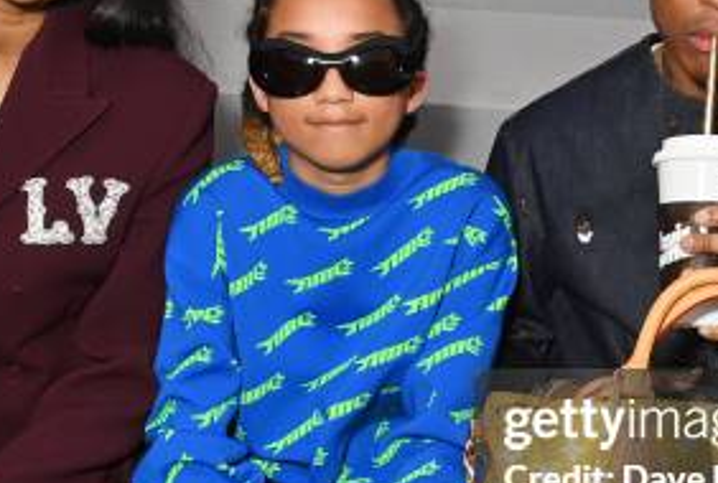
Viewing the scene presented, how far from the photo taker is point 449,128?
8.45ft

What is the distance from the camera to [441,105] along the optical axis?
2575mm

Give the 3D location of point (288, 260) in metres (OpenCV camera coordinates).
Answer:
(-0.07, 0.02, 1.88)

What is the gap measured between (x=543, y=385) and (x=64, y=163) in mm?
551

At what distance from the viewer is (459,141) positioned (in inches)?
102

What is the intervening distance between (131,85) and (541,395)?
23.7 inches

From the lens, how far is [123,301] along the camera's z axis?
1935mm

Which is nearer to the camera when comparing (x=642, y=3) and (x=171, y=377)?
(x=171, y=377)

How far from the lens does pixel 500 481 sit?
1617 millimetres

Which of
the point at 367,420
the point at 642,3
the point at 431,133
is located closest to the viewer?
the point at 367,420

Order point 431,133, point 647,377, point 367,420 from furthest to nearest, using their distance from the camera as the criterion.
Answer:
point 431,133
point 367,420
point 647,377

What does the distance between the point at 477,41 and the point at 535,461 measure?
54.3 inches

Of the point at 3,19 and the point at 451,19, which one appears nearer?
the point at 3,19

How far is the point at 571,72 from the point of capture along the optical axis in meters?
2.78

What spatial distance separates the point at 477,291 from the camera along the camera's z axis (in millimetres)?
1865

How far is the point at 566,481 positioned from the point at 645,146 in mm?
486

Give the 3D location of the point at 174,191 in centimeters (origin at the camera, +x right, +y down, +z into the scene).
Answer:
(-19, -5, 198)

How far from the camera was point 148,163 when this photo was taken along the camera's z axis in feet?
6.43

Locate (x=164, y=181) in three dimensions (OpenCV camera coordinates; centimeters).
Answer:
(-20, -6, 197)

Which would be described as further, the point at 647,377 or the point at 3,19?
the point at 3,19

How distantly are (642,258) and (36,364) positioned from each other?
25.2 inches

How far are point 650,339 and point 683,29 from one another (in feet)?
1.36

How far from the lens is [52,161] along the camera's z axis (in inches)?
75.9
